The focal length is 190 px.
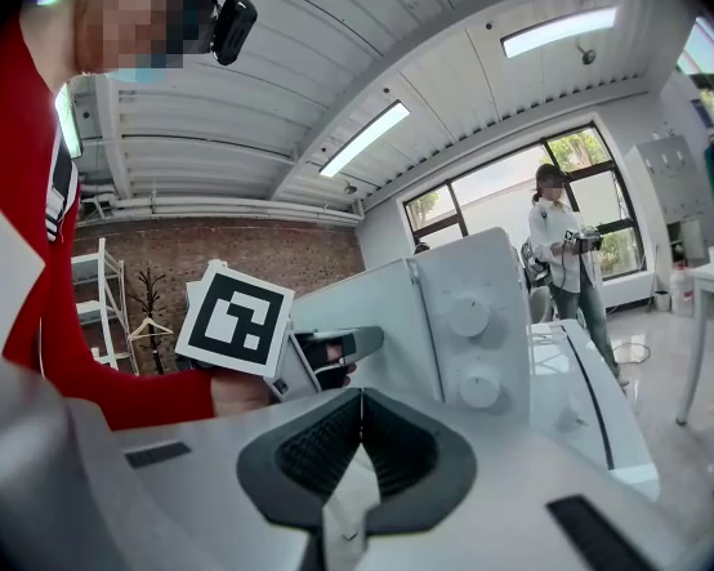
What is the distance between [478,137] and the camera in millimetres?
2059

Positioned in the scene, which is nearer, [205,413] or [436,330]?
[205,413]

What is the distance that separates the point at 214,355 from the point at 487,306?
20.4 centimetres

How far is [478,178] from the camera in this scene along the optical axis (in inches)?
97.01

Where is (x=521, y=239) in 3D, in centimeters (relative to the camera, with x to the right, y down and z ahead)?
(225.9, -66.0, 217.5)

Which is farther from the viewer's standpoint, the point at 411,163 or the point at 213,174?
the point at 411,163

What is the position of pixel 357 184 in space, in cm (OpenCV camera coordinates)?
(0.7, -166.2, 302.3)

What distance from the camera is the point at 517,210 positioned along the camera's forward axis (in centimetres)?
216.3

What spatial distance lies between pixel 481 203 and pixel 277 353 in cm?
331.0

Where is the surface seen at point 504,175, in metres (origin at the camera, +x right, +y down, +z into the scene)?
(2.117, -1.605, 2.201)

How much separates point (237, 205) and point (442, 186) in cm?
303.3

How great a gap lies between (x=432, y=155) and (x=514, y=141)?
3.965ft

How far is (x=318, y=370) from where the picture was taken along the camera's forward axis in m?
0.15

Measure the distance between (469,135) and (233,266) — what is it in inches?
142.95

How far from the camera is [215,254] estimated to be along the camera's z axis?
2066mm

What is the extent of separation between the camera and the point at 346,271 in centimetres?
347.7

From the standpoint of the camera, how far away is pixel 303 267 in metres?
2.90

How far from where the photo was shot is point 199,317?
0.332 ft

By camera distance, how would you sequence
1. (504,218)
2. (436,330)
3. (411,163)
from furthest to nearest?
(411,163), (504,218), (436,330)

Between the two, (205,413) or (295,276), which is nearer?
(205,413)

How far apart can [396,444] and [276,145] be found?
2.53 m

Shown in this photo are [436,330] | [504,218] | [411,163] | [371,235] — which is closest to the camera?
[436,330]

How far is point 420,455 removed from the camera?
0.06m
